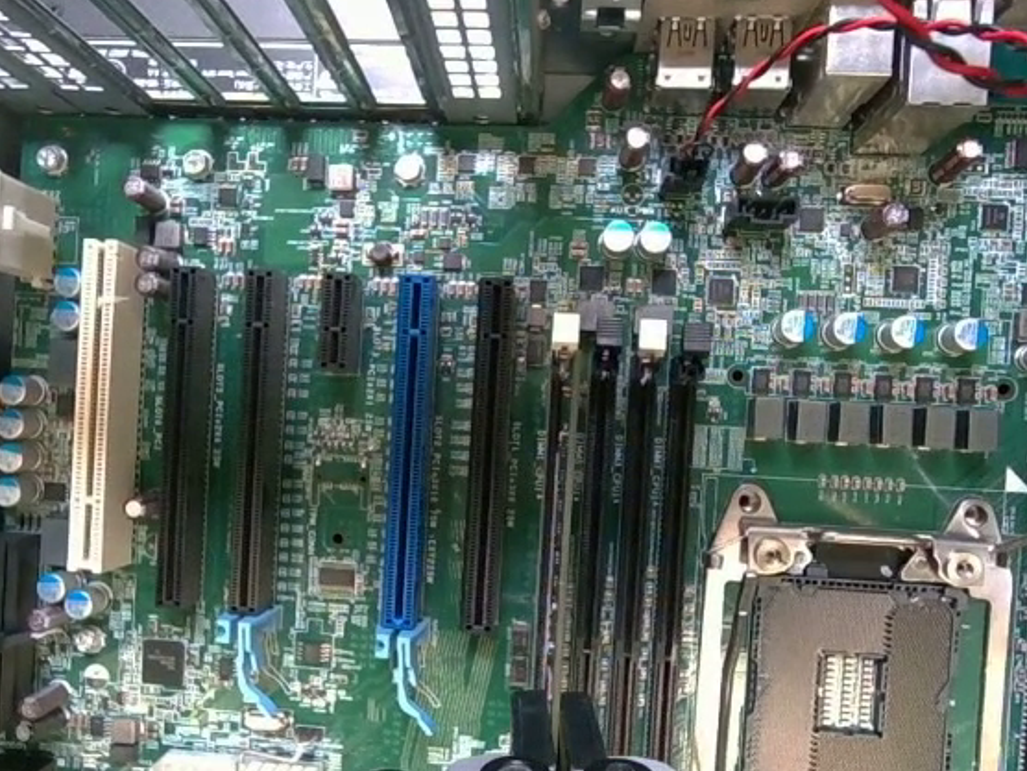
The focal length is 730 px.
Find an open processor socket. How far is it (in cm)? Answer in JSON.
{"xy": [857, 679], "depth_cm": 18.6}
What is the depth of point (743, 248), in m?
0.188
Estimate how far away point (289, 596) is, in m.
0.198
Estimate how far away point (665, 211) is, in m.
0.189
